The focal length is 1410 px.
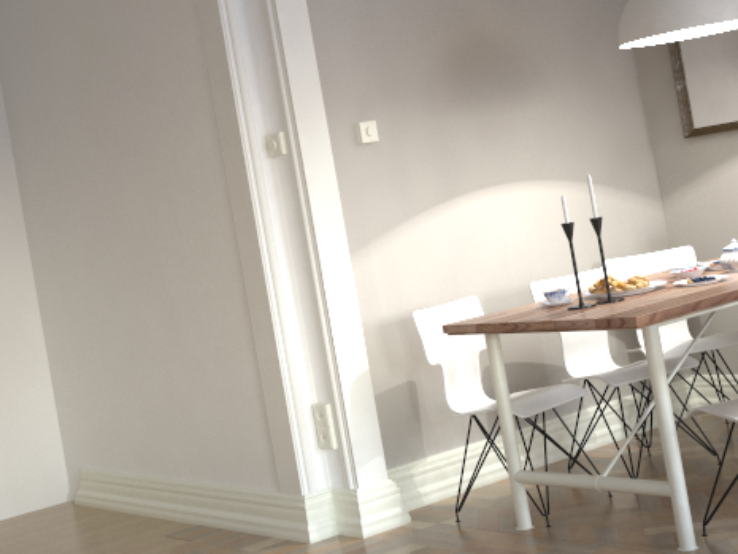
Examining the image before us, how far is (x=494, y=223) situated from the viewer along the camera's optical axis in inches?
238

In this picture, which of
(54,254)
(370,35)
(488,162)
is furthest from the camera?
(54,254)

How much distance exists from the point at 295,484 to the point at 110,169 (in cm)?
167

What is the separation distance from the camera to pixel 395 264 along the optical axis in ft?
18.6

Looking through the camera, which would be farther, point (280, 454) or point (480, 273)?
point (480, 273)

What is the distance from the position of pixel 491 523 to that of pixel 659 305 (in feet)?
3.73

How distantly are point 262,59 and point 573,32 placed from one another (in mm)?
1743

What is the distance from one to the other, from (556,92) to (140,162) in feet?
6.13

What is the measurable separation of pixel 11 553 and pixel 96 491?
0.76 metres

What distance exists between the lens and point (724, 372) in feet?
21.7

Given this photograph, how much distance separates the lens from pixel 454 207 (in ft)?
19.4

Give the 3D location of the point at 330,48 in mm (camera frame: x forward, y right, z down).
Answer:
(5542, -149, -901)

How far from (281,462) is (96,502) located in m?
1.56

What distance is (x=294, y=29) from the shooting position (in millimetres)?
5240

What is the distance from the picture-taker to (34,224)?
22.0ft

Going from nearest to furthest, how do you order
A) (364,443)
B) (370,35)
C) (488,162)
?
(364,443) < (370,35) < (488,162)

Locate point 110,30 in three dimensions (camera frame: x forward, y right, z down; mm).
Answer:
(5870, -1095, -1046)

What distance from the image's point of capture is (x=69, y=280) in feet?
21.4

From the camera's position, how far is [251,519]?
5576 mm

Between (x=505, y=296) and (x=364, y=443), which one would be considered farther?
(x=505, y=296)

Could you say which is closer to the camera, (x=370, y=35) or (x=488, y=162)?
(x=370, y=35)

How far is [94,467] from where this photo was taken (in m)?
6.63

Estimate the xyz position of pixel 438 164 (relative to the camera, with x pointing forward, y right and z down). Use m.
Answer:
(5.86, 0.28, -0.47)
